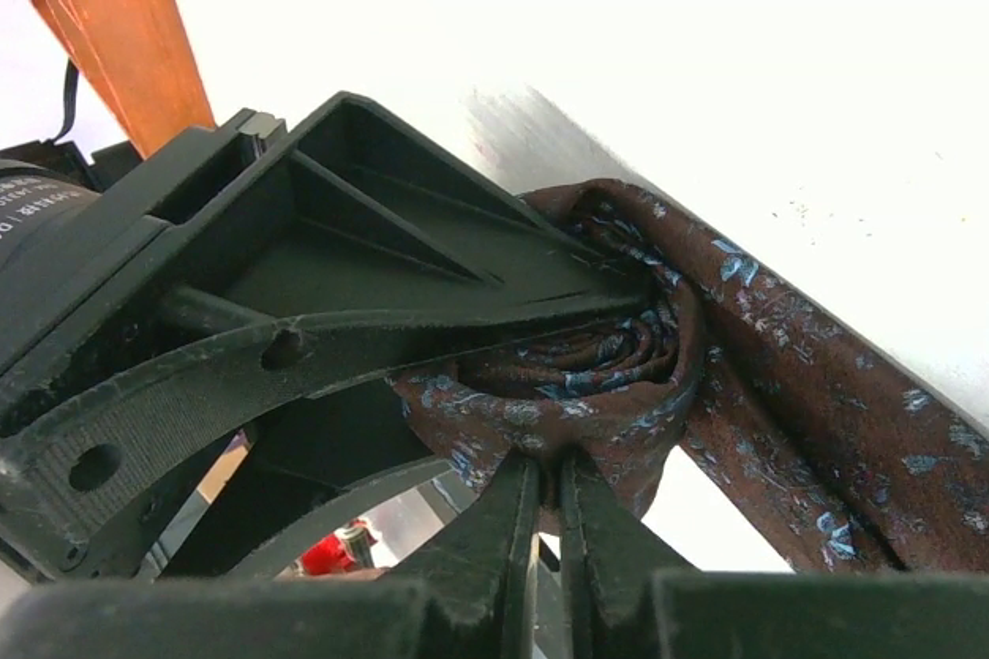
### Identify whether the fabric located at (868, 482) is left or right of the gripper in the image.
Right.

